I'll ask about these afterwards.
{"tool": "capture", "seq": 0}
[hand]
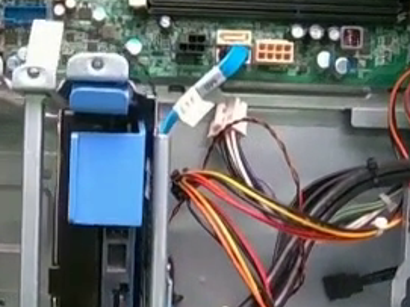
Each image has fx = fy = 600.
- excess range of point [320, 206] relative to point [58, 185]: 11.4 cm.
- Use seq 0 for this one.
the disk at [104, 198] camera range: 16.7 cm.
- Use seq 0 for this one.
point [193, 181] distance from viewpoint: 28.4 cm.
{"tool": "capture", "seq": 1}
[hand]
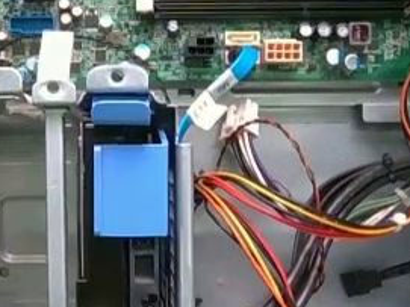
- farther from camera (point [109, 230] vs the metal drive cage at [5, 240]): The metal drive cage at [5, 240].
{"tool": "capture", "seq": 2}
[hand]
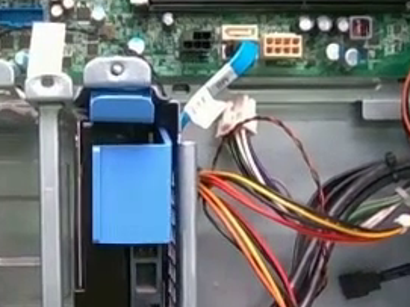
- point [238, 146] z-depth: 29.7 cm.
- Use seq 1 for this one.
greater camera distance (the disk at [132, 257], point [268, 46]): Point [268, 46].
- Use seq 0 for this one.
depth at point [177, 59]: 31.1 cm.
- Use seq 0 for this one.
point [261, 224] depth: 32.0 cm.
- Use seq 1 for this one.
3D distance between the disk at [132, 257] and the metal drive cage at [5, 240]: 16.5 cm.
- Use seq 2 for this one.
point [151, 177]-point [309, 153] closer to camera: Point [151, 177].
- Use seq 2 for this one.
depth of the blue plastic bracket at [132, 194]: 15.6 cm.
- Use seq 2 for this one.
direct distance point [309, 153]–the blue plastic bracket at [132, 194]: 18.1 cm.
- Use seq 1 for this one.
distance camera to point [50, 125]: 16.8 cm.
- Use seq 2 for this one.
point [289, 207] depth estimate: 24.6 cm.
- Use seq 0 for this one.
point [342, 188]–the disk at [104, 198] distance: 15.0 cm.
